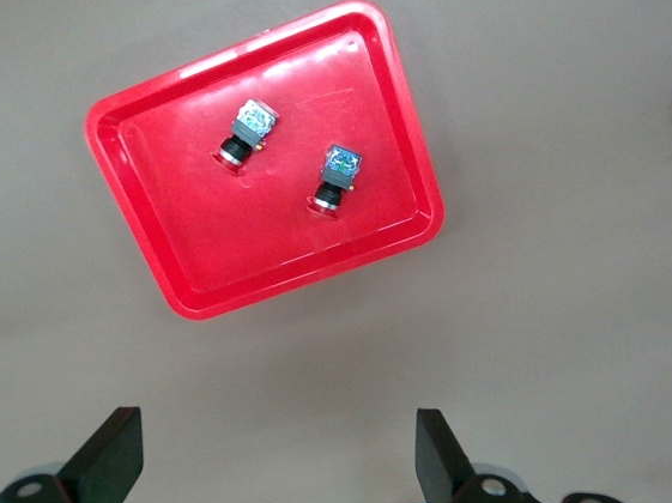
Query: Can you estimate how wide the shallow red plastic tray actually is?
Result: approx. 32.9 cm
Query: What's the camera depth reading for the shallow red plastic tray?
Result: approx. 54.5 cm
